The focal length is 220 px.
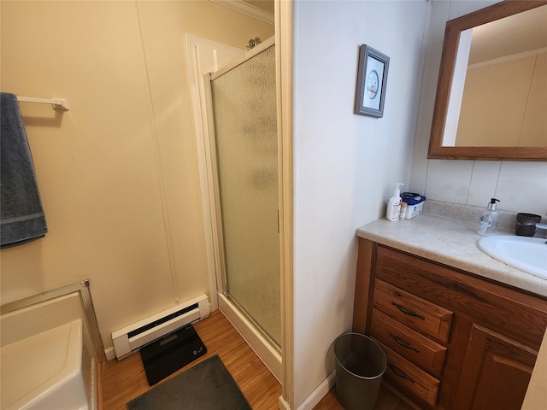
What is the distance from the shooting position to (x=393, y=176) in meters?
1.31

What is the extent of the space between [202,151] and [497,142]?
5.37ft

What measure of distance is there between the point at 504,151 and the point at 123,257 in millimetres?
2121

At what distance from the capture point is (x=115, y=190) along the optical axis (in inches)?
50.4

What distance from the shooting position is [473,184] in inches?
47.1

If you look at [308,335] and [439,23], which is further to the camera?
[439,23]

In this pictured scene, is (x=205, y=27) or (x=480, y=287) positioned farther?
(x=205, y=27)

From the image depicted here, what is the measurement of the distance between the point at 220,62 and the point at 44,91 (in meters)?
0.95

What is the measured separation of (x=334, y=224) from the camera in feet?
3.27

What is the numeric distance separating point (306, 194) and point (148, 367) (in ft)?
4.78

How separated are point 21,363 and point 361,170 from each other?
70.4 inches

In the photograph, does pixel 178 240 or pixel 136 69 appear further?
pixel 178 240

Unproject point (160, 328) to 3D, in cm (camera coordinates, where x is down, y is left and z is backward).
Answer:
(85, 78, -152)

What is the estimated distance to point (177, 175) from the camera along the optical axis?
4.88 feet

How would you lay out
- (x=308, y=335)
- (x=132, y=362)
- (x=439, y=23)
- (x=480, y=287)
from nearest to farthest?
(x=480, y=287), (x=308, y=335), (x=439, y=23), (x=132, y=362)

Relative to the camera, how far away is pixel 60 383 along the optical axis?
911 mm

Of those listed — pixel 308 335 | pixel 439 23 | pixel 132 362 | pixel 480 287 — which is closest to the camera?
pixel 480 287

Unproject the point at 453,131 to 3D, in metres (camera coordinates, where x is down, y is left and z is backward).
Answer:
(-0.40, -0.97, -1.19)

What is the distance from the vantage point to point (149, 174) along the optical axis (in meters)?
1.38

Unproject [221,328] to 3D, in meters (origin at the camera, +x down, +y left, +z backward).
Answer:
(0.93, 0.39, -1.66)

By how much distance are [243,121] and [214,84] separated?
0.43 metres

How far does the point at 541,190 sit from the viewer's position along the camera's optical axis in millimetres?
1021

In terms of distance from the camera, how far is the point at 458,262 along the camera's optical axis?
81 centimetres
